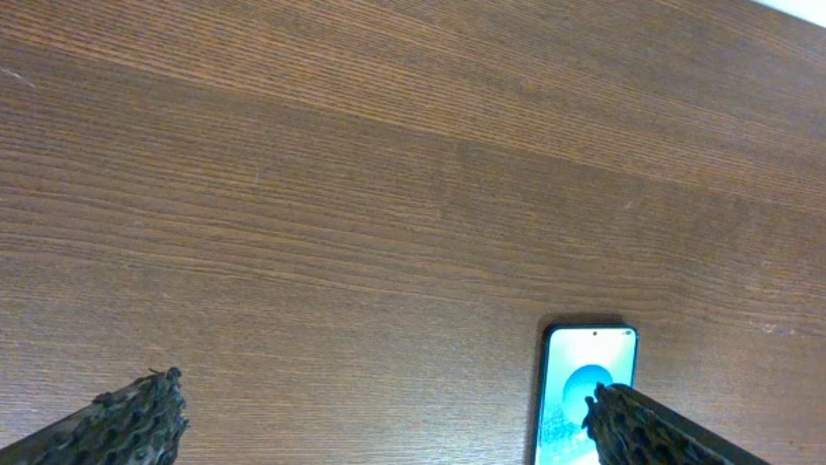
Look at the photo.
Q: depth from camera for the phone
In centimeters, please.
A: 31.7 cm
Q: Is the phone found on the right side of the jaws from the camera's view?
A: Yes
